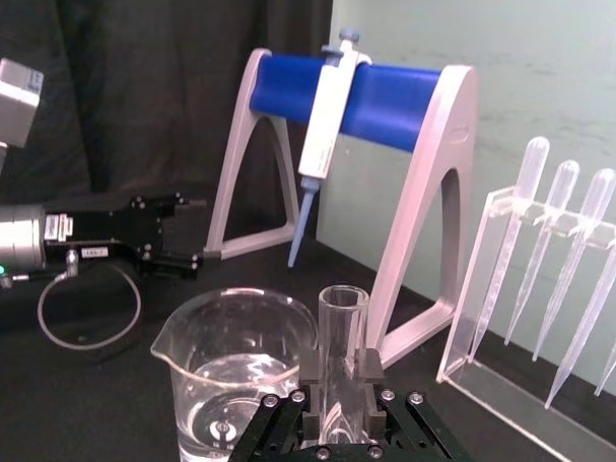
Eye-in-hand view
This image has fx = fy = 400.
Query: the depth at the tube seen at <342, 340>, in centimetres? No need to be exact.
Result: about 14 centimetres
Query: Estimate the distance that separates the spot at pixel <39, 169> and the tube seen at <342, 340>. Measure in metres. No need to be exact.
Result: about 0.74 metres
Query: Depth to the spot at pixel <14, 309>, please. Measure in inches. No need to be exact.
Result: about 17 inches
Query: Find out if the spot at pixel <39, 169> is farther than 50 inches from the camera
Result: no
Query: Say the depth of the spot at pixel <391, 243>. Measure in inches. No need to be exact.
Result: about 14 inches
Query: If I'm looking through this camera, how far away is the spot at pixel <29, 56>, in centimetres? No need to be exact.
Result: about 62 centimetres
